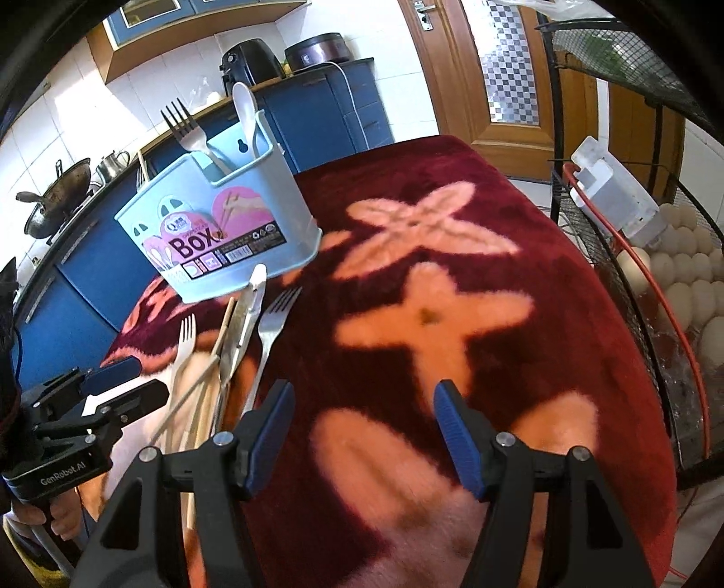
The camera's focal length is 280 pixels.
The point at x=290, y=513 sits 10 cm from the camera.
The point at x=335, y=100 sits 97 cm from the camera.
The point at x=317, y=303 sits 19 cm from the camera.
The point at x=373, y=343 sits 15 cm from the camera.
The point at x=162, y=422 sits 16 cm from the camera.
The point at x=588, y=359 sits 10 cm from the camera.
